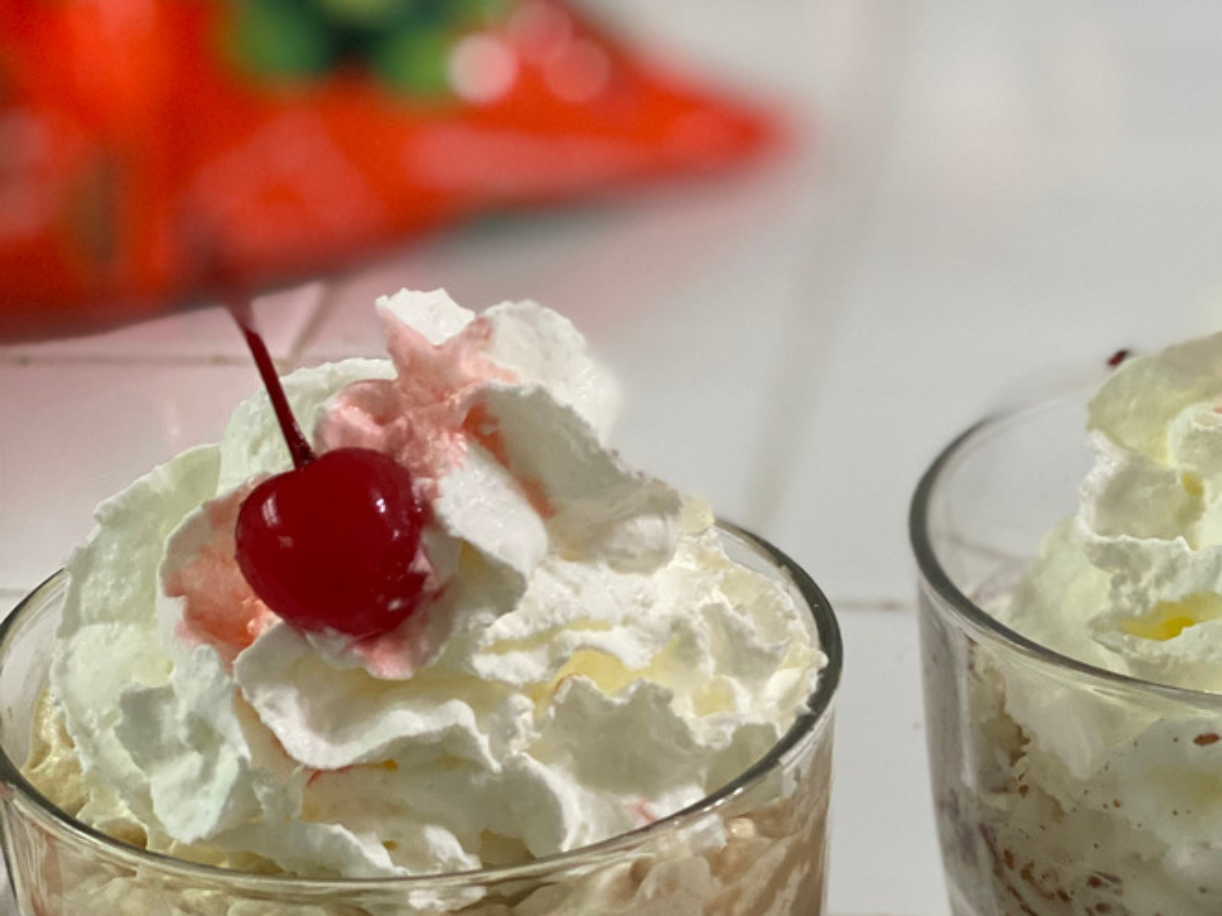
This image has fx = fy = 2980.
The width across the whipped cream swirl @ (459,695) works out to 0.076 m.
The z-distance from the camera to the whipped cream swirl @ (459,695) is 0.307 m.
